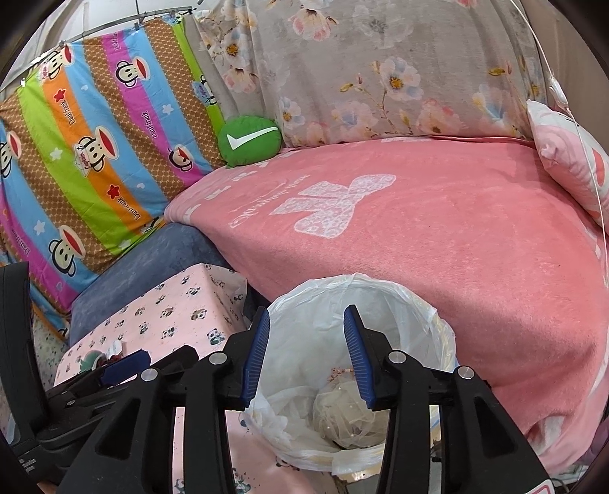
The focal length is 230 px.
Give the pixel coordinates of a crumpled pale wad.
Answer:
[343,414]

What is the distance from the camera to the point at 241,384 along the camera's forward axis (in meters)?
0.069

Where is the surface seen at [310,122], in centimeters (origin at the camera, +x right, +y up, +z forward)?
(1.9, 63.5, 99.6)

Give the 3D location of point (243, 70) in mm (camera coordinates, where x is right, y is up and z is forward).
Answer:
(-317, 948, 894)

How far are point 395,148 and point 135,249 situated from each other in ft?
3.865

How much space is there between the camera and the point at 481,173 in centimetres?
40.4

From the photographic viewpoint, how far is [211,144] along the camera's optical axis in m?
1.131

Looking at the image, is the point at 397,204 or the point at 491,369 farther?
the point at 397,204

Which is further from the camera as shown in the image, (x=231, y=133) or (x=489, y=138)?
(x=231, y=133)

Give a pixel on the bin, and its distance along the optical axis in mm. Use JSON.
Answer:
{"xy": [381, 283], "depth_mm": 304}

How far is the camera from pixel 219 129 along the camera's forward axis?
3.737ft

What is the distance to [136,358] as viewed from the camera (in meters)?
0.159

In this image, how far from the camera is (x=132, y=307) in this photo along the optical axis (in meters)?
0.487

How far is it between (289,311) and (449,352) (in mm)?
223

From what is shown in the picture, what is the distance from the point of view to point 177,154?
978 millimetres

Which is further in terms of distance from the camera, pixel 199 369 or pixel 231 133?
pixel 231 133

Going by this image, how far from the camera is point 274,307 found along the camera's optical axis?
323 mm

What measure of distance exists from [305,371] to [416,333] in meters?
0.213

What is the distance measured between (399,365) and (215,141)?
1.381 meters
